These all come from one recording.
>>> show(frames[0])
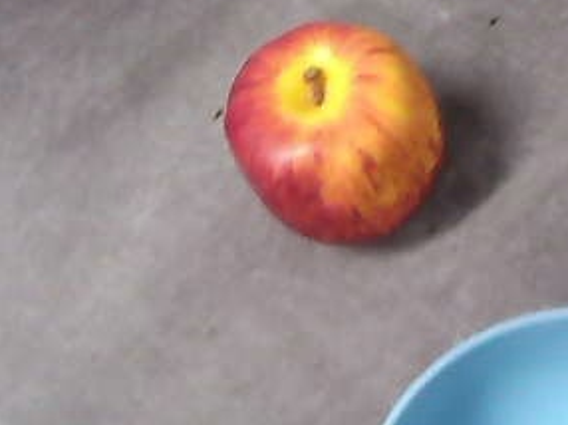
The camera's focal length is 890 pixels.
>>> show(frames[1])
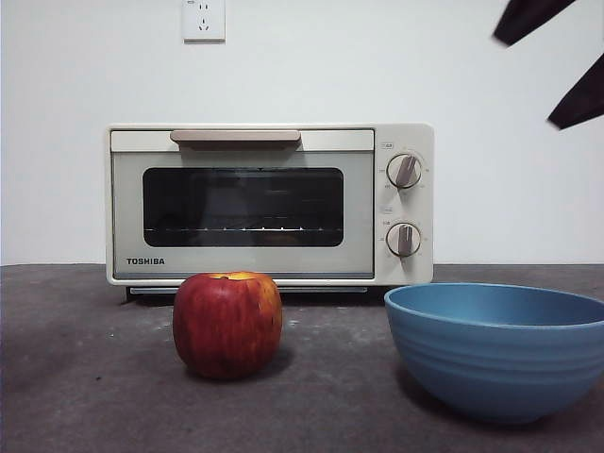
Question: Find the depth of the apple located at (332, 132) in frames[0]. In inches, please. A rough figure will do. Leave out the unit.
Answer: 12

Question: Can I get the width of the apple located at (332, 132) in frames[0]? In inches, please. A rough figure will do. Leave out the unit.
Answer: 3

